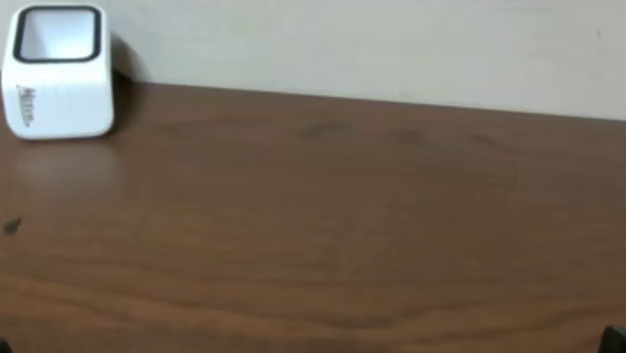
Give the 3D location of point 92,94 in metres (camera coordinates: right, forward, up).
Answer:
(-0.182, 0.466, 0.068)

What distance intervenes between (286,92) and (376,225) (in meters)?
0.235

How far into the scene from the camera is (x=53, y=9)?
0.509 metres

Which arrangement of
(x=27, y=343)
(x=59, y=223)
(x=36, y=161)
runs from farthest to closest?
(x=36, y=161)
(x=59, y=223)
(x=27, y=343)

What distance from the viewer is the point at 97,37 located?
1.620 feet

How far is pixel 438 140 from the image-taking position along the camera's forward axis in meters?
0.542

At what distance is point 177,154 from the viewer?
0.481 metres

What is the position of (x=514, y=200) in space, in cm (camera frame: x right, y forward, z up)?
(16.1, 46.4, -1.9)

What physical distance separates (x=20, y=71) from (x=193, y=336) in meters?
0.277

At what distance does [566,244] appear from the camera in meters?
0.418

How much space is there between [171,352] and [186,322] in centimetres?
2.3

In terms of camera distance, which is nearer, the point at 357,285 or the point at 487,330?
the point at 487,330

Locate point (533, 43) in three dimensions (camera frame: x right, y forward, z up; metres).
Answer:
(0.217, 0.570, 0.132)

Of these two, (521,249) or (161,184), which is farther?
(161,184)

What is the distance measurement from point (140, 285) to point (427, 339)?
0.173m

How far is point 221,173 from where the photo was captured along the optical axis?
46.2 cm

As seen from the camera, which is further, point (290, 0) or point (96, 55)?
point (290, 0)

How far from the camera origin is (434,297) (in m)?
0.358

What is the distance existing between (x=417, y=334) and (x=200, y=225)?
166 millimetres

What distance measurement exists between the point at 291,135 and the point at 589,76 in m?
0.313

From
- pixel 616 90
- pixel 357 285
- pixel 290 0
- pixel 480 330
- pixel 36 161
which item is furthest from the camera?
pixel 616 90

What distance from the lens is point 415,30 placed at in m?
0.567

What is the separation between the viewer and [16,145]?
471 mm
